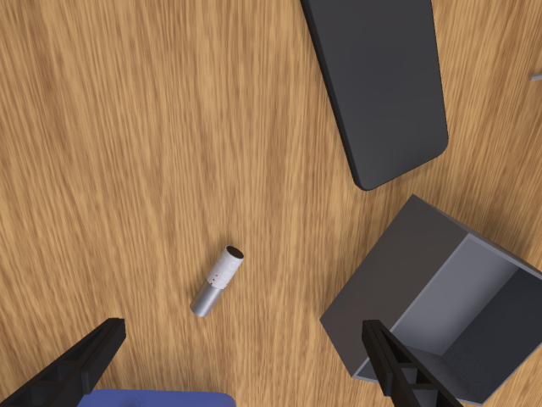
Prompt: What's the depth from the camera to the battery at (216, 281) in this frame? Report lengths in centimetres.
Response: 24.3 centimetres.

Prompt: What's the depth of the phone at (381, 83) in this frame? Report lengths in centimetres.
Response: 22.0 centimetres.

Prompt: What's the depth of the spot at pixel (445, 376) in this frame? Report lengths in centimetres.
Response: 33.6 centimetres.

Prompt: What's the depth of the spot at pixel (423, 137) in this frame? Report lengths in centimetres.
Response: 24.5 centimetres.

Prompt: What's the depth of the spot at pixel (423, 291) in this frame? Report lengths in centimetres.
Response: 23.8 centimetres.

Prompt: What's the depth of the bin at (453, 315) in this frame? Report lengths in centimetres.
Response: 35.0 centimetres.

